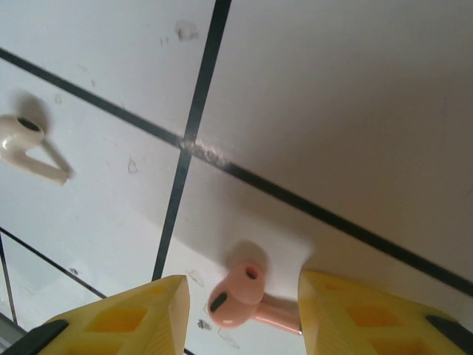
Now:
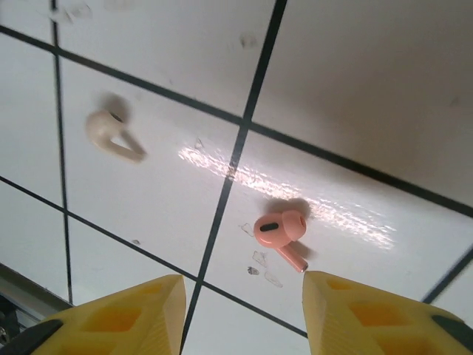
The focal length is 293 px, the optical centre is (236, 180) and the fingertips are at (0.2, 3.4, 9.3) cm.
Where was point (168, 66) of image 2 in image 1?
[89, 63]
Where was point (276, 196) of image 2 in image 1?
[227, 241]
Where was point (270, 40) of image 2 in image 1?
[216, 34]
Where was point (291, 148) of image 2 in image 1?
[241, 182]
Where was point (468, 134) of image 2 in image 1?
out of view
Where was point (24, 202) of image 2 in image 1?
out of view
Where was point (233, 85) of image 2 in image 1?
[170, 92]
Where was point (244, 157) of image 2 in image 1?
[188, 189]
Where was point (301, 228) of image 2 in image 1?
[259, 287]
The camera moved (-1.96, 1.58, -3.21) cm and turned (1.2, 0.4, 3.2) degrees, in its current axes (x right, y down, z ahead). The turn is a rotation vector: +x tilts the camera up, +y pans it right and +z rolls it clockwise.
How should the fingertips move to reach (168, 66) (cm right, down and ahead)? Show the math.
In image 1: (89, 63)
Lens distortion: small
Corrected for the turn = (89, 63) rotated by (-1.2, -0.4, -3.2) degrees = (81, 78)
Parallax in x = 81 - 168 = -87 px
Pixels from centre = 81 - 236 = -155 px
Depth = (focal length * move right - pixels from centre * move ahead) / parallax = (293 * (-1.96) - (-155) * (-3.21)) / (-87) = (-574.28 - 497.55) / (-87) = -1071.83 / (-87) = 12.3 cm
Right of the camera = (x - centre x) * depth / focal length = (168 - 236) * 12.3 / 293 = -2.9 cm
Down from the camera = (y - centre y) * depth / focal length = (66 - 180) * 12.3 / 293 = -4.8 cm
Offset = (right, down, depth) - fingertips = (-2.9, -4.8, 12.3) - (0.2, 3.4, 9.3) = (-3.1, -8.2, 3.0) cm
Between the fingers? no
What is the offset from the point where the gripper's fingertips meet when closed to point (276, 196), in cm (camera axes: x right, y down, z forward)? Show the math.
In image 1: (227, 241)
Lens distortion: small
Corrected for the turn = (227, 241) rotated by (-1.2, -0.4, -3.2) degrees = (229, 248)
Parallax in y = 248 - 196 = 52 px
Pixels from centre = 248 - 180 = 68 px
Depth = (focal length * move down - pixels from centre * move ahead) / parallax = (293 * 1.58 - 68 * (-3.21)) / 52 = (462.94 - (-218.28)) / 52 = 681.22 / 52 = 13.1 cm
Right of the camera = (x - centre x) * depth / focal length = (276 - 236) * 13.1 / 293 = 1.8 cm
Down from the camera = (y - centre y) * depth / focal length = (196 - 180) * 13.1 / 293 = 0.7 cm
Offset = (right, down, depth) - fingertips = (1.8, 0.7, 13.1) - (0.2, 3.4, 9.3) = (1.6, -2.7, 3.8) cm
Between the fingers? no
